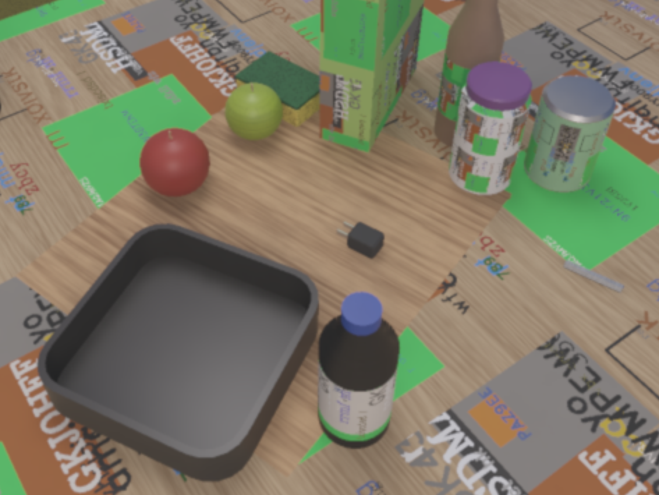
- From where this photo was taken, how far away is the plug near (x=362, y=239) (cm)? Use a full sentence.
- From the lens, the plug near (x=362, y=239) is about 82.3 cm away.
- Distance from camera to the can near (x=569, y=133): does it exceed 200 cm?
- No
- Work out how far the bottle near (x=471, y=39) is from the camera's viewpoint. Measure in cm. Use a full sentence.
- The bottle near (x=471, y=39) appears at a camera distance of 82.9 cm.
- Estimate how far from the lens the surface at (x=389, y=353) is. Measure in cm. Use a full sentence.
- The z-distance from the camera to the surface at (x=389, y=353) is 62.0 cm.
